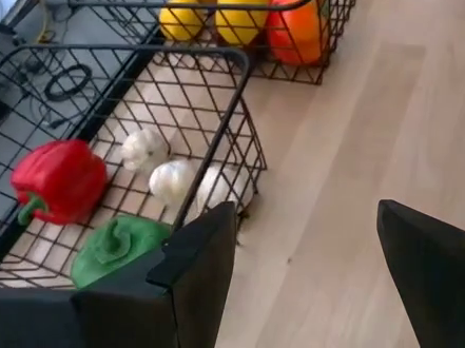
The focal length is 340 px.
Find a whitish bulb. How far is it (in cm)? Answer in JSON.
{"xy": [146, 151], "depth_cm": 34.7}
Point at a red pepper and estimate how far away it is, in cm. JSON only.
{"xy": [58, 177], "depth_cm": 31.9}
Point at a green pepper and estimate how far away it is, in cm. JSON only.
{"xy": [131, 235], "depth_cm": 25.3}
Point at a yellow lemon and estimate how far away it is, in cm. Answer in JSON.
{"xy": [176, 30], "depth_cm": 43.9}
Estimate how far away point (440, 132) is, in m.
0.303
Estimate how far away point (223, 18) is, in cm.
33.4
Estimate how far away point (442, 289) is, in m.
0.072
